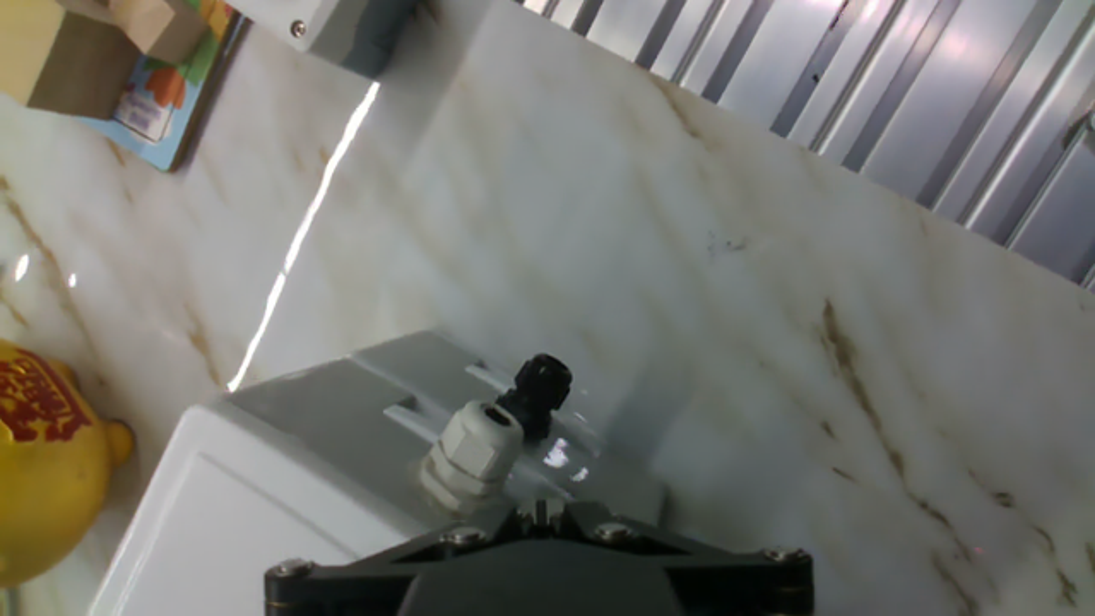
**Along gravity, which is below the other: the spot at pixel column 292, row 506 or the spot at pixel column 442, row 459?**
spot at pixel column 442, row 459

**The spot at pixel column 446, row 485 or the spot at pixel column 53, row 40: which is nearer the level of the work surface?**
spot at pixel column 53, row 40

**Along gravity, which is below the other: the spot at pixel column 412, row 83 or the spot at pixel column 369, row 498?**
spot at pixel column 412, row 83

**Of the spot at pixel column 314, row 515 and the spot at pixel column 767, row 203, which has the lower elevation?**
spot at pixel column 767, row 203

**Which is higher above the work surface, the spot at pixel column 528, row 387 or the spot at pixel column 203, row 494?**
spot at pixel column 203, row 494

